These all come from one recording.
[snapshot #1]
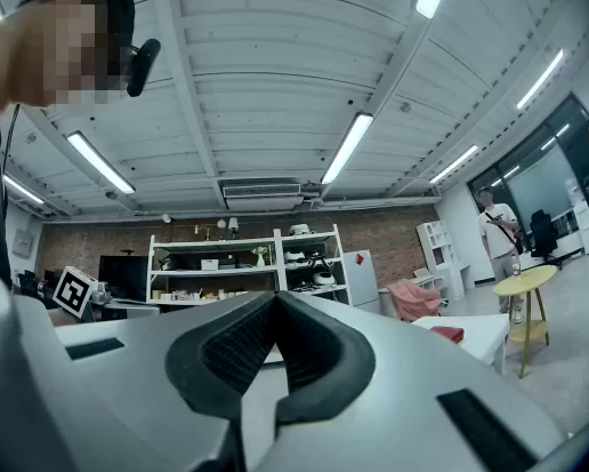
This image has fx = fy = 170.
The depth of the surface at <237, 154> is 2.18 m.
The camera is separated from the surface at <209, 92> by 1.20 m.
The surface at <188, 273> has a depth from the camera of 2.28 m.
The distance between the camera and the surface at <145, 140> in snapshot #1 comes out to 1.50 m.
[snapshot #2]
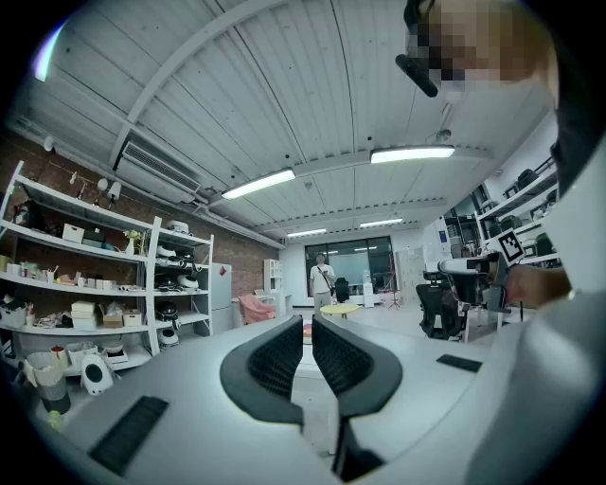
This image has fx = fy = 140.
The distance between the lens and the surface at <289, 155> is 1.90 m.
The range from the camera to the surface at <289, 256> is 6.09 m.
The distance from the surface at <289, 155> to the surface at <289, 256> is 4.59 m.
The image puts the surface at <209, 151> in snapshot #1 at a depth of 1.86 m.
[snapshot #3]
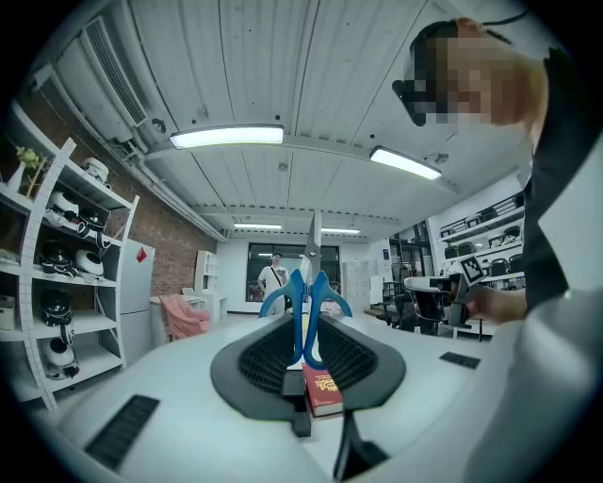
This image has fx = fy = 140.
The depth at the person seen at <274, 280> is 2.55 m.
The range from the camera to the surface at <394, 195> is 2.70 m.
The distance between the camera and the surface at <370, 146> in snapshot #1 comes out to 2.41 m.
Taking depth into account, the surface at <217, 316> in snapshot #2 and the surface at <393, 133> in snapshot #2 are 4.05 m apart.
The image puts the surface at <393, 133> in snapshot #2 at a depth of 1.44 m.
